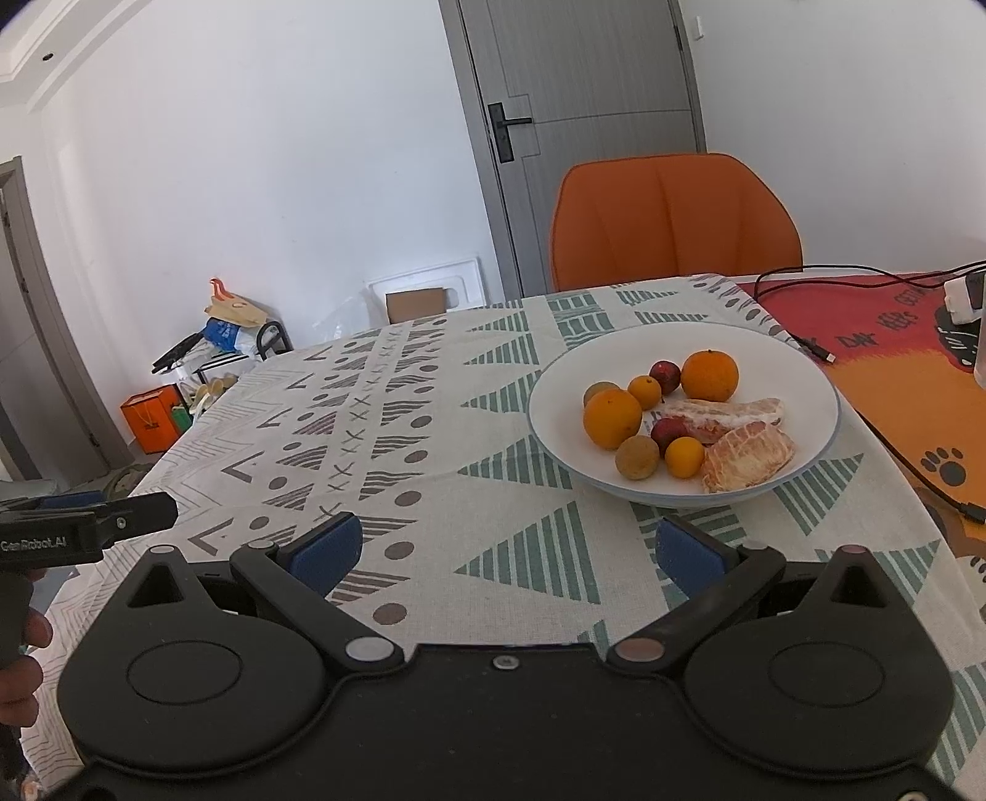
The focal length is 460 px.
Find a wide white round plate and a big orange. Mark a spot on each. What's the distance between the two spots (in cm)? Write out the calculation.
Wide white round plate: at (771, 368), depth ≈ 29.6 cm
Big orange: at (614, 415), depth ≈ 28.2 cm
Offset in the image plane ≈ 13.1 cm
Depth offset = 29.6 − 28.2 = 1.4 cm
Total distance = √(offset in the image plane² + depth offset²) = √(13.1² + 1.4²) = 13.2 cm
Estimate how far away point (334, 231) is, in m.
1.682
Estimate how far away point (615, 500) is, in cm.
26.5
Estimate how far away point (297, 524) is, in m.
0.301
